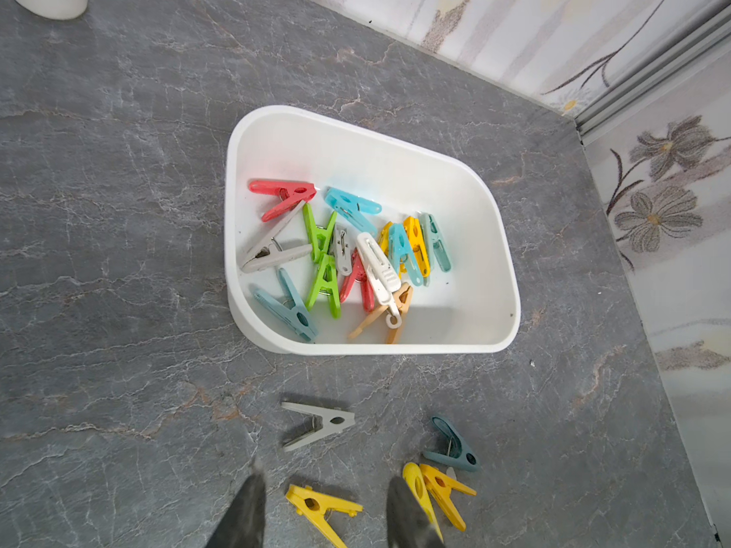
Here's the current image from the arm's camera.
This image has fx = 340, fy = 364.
If the teal clothespin @ (461, 458) were turned to face the green clothespin @ (320, 235), would it be facing to the right or left in the photo?
left
Is it accurate to tell a viewer of this photo that the green clothespin @ (320, 235) sits on the left side of the teal clothespin @ (461, 458)?
yes
If you spun the picture half a turn, which of the green clothespin @ (320, 235) or the white clothespin @ (337, 420) would sit higher in the frame?
the white clothespin
